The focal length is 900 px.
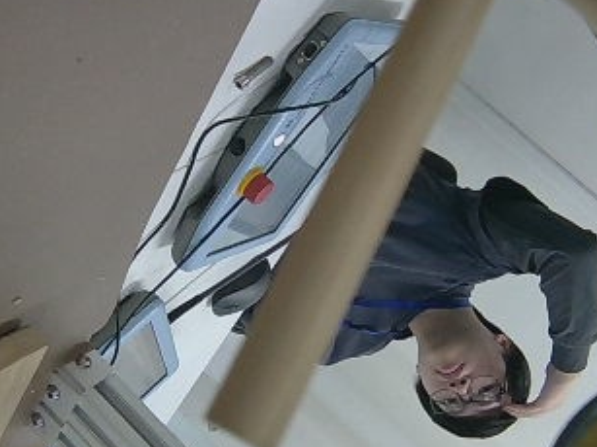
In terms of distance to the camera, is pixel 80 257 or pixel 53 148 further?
pixel 80 257

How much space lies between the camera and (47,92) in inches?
12.62

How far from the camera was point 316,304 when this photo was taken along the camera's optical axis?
10.7cm

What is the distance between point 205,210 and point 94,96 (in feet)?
1.65

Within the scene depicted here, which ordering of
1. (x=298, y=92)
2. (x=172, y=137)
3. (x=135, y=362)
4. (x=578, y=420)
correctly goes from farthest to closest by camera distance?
(x=135, y=362) > (x=298, y=92) > (x=172, y=137) > (x=578, y=420)

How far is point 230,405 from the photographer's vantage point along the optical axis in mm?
104

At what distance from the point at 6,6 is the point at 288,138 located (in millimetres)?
580

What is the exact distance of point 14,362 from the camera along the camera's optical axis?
43.8 cm

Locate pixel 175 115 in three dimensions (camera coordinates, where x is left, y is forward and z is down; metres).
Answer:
(0.057, 0.422, -0.050)

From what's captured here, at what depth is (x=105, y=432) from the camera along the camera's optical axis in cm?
53.1

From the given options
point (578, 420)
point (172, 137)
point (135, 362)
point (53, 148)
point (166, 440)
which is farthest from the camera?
point (135, 362)

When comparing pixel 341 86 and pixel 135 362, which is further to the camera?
pixel 135 362

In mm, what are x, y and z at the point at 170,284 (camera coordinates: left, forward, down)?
(139, 977, 67)

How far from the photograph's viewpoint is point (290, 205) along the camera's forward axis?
1035 mm

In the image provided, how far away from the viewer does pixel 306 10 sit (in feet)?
2.46

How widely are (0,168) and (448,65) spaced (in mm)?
251

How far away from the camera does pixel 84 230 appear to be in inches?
17.04

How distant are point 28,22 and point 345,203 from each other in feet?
0.67

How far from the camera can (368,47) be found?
0.84 meters

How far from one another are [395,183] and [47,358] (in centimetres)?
43.9

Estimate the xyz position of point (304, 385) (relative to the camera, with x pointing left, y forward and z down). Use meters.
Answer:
(-0.001, 0.106, 0.019)

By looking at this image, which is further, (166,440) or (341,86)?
(341,86)
